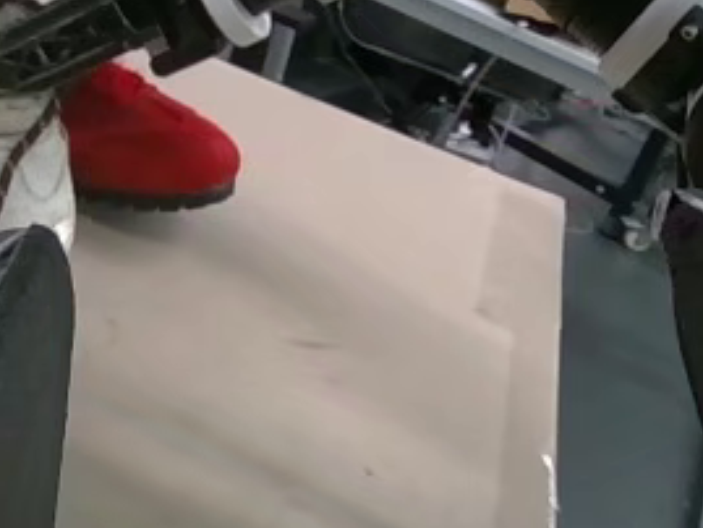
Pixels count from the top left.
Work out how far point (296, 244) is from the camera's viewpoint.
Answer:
51.7 cm from the camera.
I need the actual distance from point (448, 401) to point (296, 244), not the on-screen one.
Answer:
Close to 12.2 cm.
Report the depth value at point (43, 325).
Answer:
8.6 cm from the camera.
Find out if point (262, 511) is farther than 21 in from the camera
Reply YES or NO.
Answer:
NO
